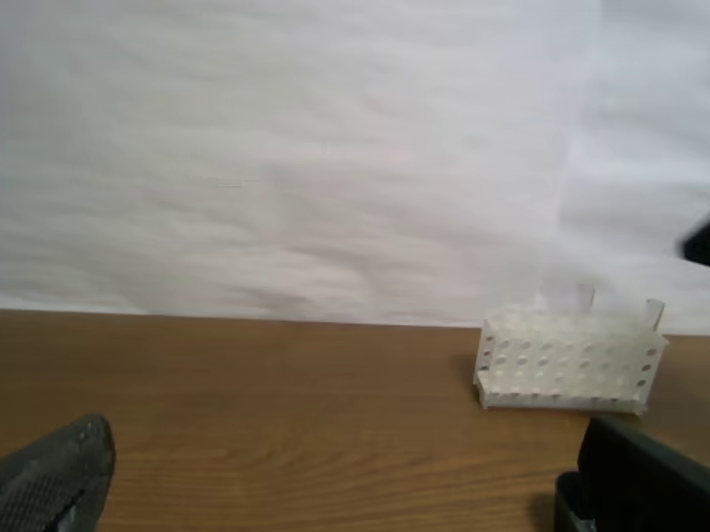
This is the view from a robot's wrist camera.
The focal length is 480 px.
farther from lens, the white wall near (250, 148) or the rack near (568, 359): The white wall
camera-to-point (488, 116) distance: 23.2 in
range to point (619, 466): 3.3 in
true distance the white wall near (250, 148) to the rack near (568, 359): 17.2 in
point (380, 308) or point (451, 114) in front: Point (451, 114)
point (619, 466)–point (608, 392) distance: 19.6 in
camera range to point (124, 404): 19.2 in
